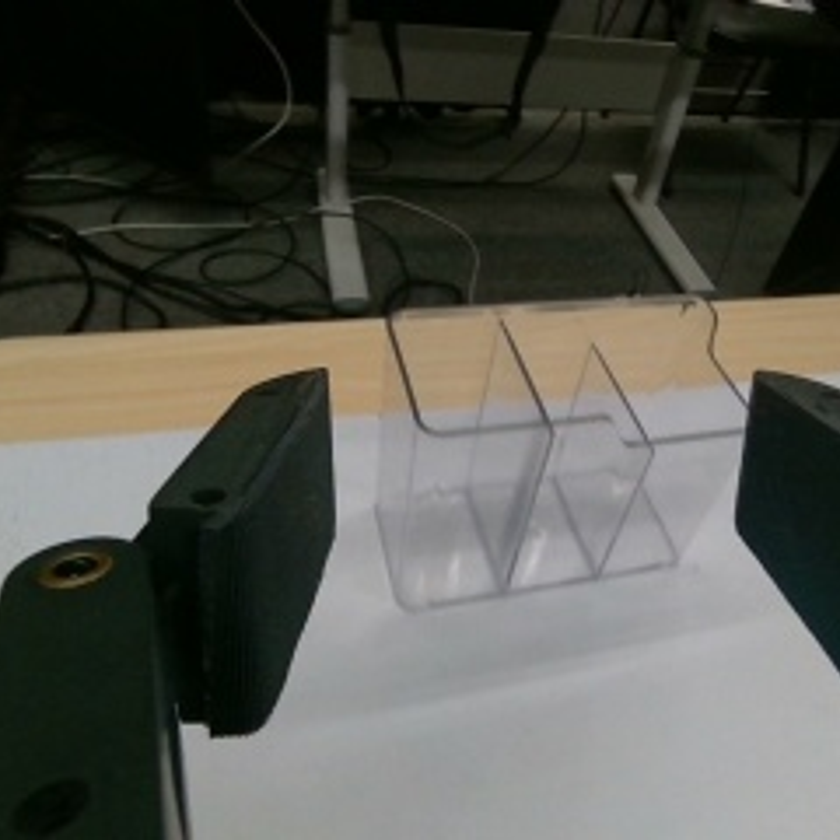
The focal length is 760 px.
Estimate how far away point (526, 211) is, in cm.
177.2
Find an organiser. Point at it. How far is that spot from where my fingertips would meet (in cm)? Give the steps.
Where the fingertips would meet: at (555, 471), depth ≈ 11.4 cm
Organiser: at (547, 439), depth ≈ 24.2 cm
Ahead = object depth − fingertip depth = 24.2 − 11.4 = 12.8 cm
Right of the fingertips ≈ 0.9 cm
Down from the fingertips ≈ -0.2 cm
Distance = √(ahead² + right² + down²) = √(12.8² + 0.9² + (-0.2)²) = 12.8 cm
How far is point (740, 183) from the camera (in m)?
2.042
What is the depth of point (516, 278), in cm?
158.4
